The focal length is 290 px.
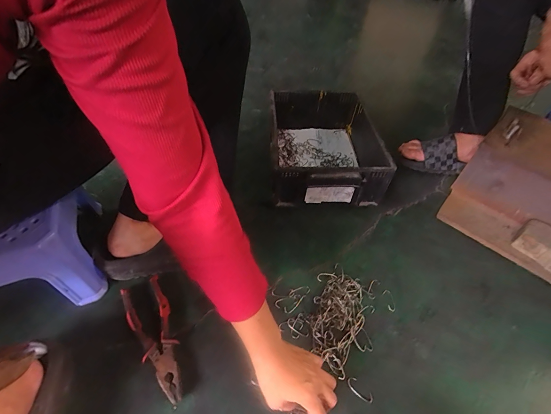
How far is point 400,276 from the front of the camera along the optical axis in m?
0.579

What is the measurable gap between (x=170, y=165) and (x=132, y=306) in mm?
347

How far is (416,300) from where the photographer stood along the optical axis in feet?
1.796

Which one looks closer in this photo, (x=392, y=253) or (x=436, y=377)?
(x=436, y=377)

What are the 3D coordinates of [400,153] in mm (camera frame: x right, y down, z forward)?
(333, -142, 775)

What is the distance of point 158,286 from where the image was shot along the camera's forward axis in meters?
0.506

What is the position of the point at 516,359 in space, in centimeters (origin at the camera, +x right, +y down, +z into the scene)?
(40.0, 25.3, 48.4)

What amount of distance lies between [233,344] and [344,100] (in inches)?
25.53

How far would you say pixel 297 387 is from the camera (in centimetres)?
35.3

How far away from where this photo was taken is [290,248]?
1.905 feet

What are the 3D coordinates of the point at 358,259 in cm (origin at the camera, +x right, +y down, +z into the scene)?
(16.5, 10.4, 57.6)

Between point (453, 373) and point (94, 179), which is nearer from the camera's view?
point (453, 373)

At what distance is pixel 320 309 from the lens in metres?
0.503

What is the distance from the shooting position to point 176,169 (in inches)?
9.48

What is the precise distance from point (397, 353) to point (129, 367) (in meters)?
0.418

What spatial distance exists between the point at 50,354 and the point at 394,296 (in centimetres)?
55.0

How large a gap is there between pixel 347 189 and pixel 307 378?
377 mm

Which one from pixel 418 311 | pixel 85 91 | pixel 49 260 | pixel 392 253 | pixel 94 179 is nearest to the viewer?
pixel 85 91

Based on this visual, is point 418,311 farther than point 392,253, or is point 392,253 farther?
point 392,253

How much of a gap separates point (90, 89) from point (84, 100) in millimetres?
17

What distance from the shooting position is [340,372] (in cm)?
44.4

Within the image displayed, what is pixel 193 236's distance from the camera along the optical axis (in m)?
0.287

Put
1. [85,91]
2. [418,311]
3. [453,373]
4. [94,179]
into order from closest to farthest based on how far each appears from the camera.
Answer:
1. [85,91]
2. [453,373]
3. [418,311]
4. [94,179]
